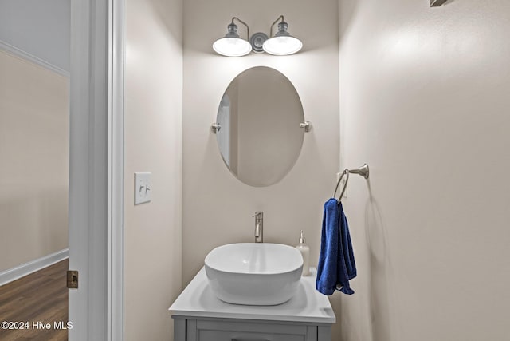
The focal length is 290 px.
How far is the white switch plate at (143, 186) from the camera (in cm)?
110.4
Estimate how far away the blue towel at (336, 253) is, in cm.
94.6
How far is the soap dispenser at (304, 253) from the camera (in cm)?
144.3
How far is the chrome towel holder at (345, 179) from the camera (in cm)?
100.0
